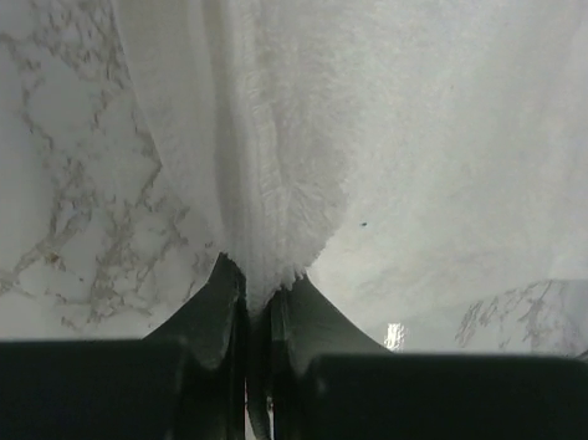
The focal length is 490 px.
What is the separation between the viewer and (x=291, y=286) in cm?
10.5

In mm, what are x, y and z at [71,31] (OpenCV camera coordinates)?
(-74, -62, 153)

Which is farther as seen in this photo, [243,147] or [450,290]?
[450,290]

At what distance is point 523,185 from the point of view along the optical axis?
323 mm

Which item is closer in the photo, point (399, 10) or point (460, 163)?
point (399, 10)

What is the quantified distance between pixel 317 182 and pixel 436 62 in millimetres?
87

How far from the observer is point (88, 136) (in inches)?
6.72

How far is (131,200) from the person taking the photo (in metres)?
0.190

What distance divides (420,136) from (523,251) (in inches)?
6.33

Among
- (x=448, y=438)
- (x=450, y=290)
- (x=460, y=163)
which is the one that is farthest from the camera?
(x=450, y=290)

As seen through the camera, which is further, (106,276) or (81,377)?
(106,276)

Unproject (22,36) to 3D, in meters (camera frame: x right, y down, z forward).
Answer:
(-0.086, -0.058, 0.146)

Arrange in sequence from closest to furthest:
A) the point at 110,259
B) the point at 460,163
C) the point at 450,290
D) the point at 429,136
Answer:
the point at 110,259
the point at 429,136
the point at 460,163
the point at 450,290

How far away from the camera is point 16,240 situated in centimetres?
17.2

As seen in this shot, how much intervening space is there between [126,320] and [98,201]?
0.193 feet

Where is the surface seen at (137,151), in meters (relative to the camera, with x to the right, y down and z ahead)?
(-0.060, -0.027, 0.183)

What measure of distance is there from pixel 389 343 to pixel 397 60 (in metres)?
0.189

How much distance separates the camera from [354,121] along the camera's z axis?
228mm

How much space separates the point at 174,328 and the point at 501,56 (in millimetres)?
248

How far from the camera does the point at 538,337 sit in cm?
46.5

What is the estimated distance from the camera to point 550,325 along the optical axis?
468 millimetres

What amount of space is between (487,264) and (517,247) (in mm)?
29

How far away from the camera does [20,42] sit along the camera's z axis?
147mm
